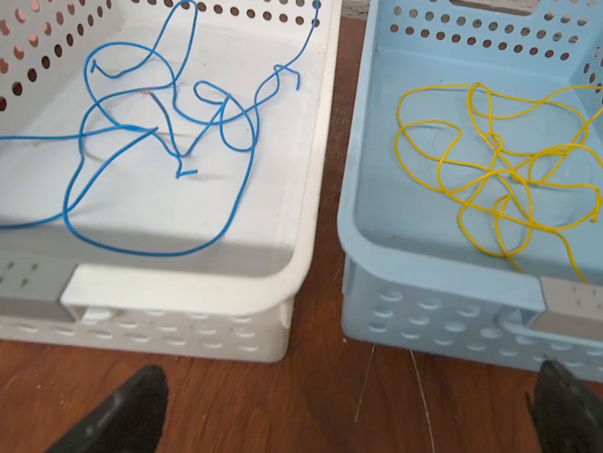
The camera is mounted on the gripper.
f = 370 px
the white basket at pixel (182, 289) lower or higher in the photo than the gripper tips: higher
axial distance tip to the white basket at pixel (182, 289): 0.015m
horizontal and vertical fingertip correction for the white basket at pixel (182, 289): 0.047m to the left and 0.016m up
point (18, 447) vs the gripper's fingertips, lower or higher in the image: lower
